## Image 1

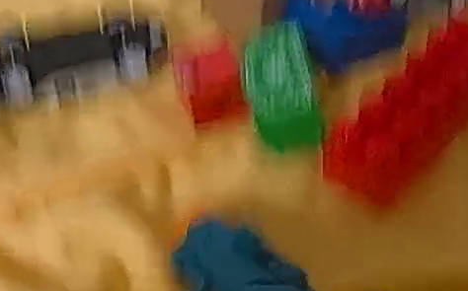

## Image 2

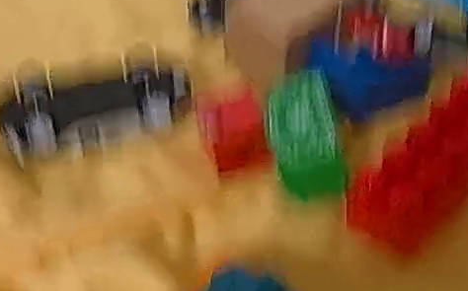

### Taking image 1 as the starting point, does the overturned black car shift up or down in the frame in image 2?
down

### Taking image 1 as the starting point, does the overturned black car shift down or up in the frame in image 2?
down

